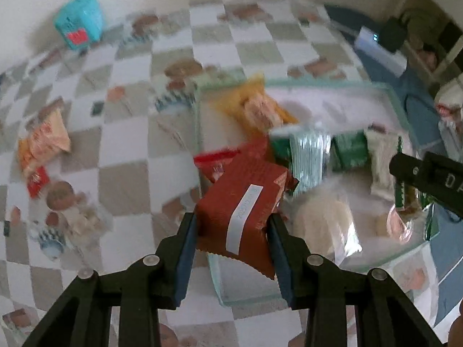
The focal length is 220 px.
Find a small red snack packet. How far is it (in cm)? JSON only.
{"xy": [234, 211], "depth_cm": 11.4}
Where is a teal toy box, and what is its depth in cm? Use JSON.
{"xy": [78, 21], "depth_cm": 26.0}
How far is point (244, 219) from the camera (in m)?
0.11
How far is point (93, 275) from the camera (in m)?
0.06
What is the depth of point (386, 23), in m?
0.27
